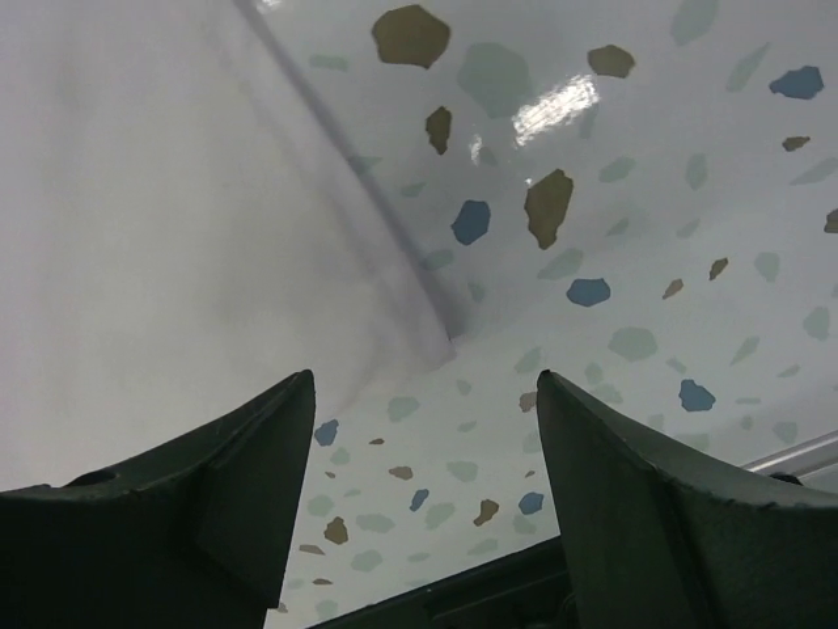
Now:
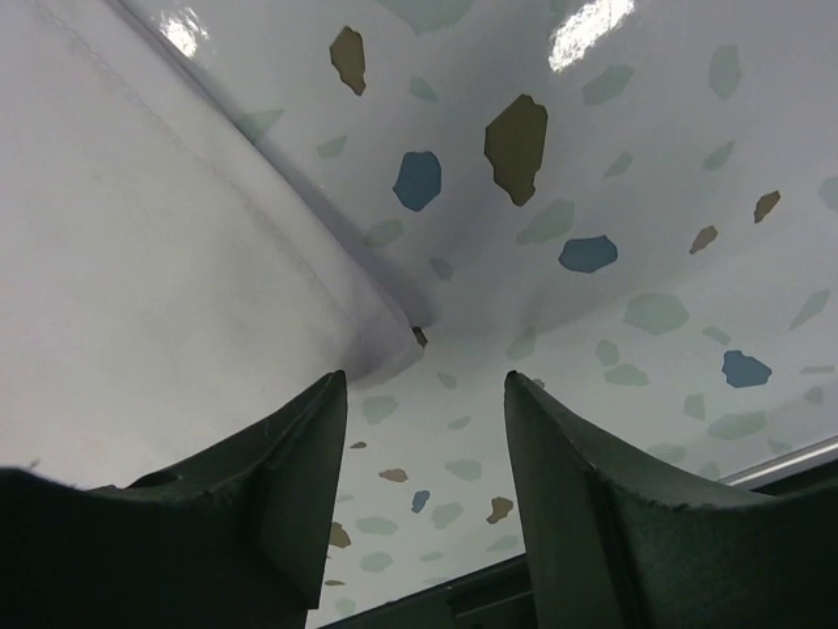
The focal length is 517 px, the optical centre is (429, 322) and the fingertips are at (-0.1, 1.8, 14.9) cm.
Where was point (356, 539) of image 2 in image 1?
[354, 535]
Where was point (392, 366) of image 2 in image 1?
[424, 369]
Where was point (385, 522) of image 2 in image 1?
[384, 519]
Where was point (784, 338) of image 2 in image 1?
[726, 373]
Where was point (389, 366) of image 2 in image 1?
[422, 369]
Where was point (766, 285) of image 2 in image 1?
[715, 328]
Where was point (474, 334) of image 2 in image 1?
[493, 349]
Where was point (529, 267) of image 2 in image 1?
[544, 298]
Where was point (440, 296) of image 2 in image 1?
[472, 314]
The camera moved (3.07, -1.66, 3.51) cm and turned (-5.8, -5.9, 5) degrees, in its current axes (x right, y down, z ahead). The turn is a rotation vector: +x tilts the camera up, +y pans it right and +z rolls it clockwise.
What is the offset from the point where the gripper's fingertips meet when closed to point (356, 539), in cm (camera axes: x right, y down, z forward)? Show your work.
Same point in image 1: (354, 535)
Lens distortion: small
With the camera's turn undone = (354, 535) rotated by (5.8, 5.9, -5) degrees = (425, 478)
Shift in x = 425 − 356 = 69 px
Pixels from centre = 425 − 429 = -4 px
Depth = (focal length × move right − pixels from centre × move ahead) / shift = (517 × 3.07 − (-4) × 3.51) / 69 = (1587.19 − (-14.04)) / 69 = 1601.23 / 69 = 23.2 cm
Right of the camera = (x − centre x) × depth / focal length = (356 − 429) × 23.2 / 517 = -3.3 cm
Down from the camera = (y − centre y) × depth / focal length = (539 − 322) × 23.2 / 517 = 9.7 cm
Offset = (right, down, depth) − fingertips = (-3.3, 9.7, 23.2) − (-0.1, 1.8, 14.9) = (-3.2, 7.9, 8.3) cm
Between the fingers? no
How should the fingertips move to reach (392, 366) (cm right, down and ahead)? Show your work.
Same point in image 1: (424, 369)
Lens distortion: small
With the camera's turn undone = (424, 369) rotated by (5.8, 5.9, -5) degrees = (479, 315)
Shift in x = 479 − 392 = 87 px
Pixels from centre = 479 − 429 = 50 px
Depth = (focal length × move right − pixels from centre × move ahead) / shift = (517 × 3.07 − 50 × 3.51) / 87 = (1587.19 − 175.5) / 87 = 1411.69 / 87 = 16.2 cm
Right of the camera = (x − centre x) × depth / focal length = (392 − 429) × 16.2 / 517 = -1.2 cm
Down from the camera = (y − centre y) × depth / focal length = (366 − 322) × 16.2 / 517 = 1.4 cm
Offset = (right, down, depth) − fingertips = (-1.2, 1.4, 16.2) − (-0.1, 1.8, 14.9) = (-1.1, -0.4, 1.3) cm
Between the fingers? maybe
